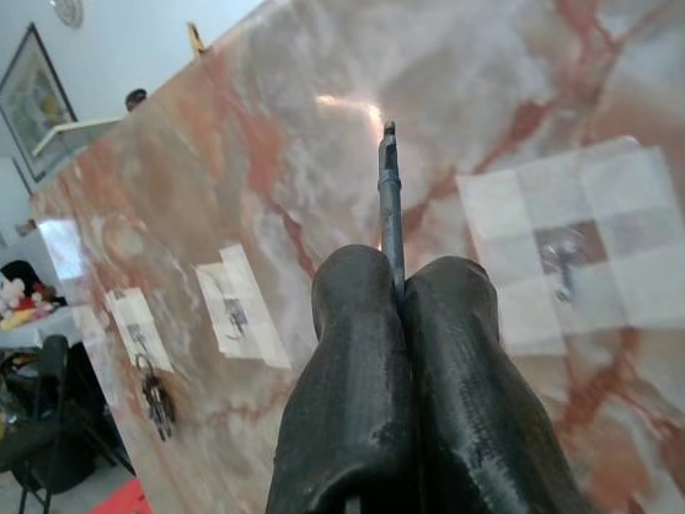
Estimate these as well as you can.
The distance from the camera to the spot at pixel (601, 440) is 10.1 in.
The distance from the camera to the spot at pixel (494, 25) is 9.3 in.
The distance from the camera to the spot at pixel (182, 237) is 18.7 in.
